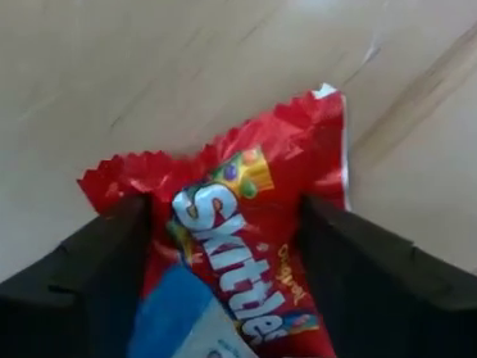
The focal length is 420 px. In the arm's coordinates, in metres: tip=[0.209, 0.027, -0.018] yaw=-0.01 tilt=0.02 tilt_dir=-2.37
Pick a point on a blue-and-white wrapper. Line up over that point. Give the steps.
Blue-and-white wrapper: pixel (181, 327)
Going straight down, the gripper lands at: (224, 211)
Gap right in the picture ≈ -0.011 m
Gap up in the picture ≈ -0.018 m
Picture right, in the arm's axes = (cos(yaw), sin(yaw)) = (cos(-0.01), sin(-0.01)) = (1.000, -0.010)
Picture up, in the arm's axes = (-sin(yaw), cos(yaw)) = (0.010, 1.000)
Move = gap right · picture right + gap up · picture up = -0.011 · (1.000, -0.010) + (-0.018) · (0.010, 1.000) = (-0.011, -0.018) m
Goal = tip + move = (0.209, 0.027) + (-0.011, -0.018) = (0.198, 0.009) m
Distance to move = √((-0.011)² + (-0.018)²) = 0.021 m
Lined up to begin with (within 0.02 m)? 0.021 ≥ 0.02, so no
